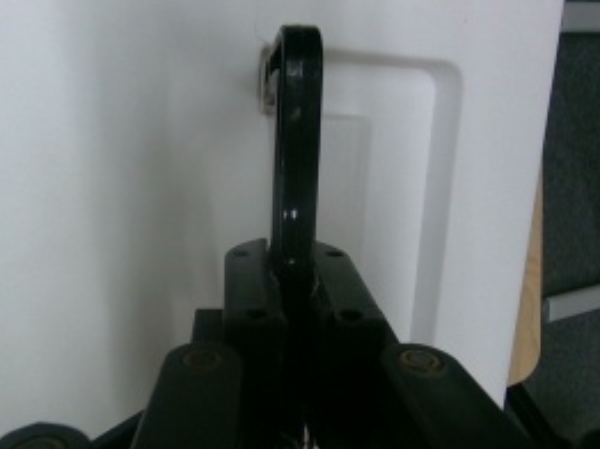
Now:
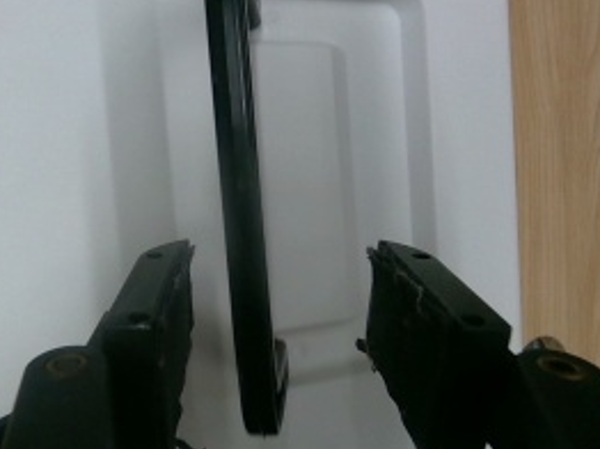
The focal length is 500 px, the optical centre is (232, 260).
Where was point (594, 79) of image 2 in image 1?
out of view
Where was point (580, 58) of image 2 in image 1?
out of view
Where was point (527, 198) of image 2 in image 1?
out of view
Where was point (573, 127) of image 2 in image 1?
out of view
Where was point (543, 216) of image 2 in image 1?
out of view
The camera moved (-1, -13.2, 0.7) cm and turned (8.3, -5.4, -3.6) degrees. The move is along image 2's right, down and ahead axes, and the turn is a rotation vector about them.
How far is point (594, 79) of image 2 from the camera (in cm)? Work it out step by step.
Match in image 1: out of view, so can't triangulate
Depth by eye ≈ 35.4 cm
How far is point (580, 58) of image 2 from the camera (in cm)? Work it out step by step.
Match in image 1: out of view, so can't triangulate
Depth by eye ≈ 34.9 cm
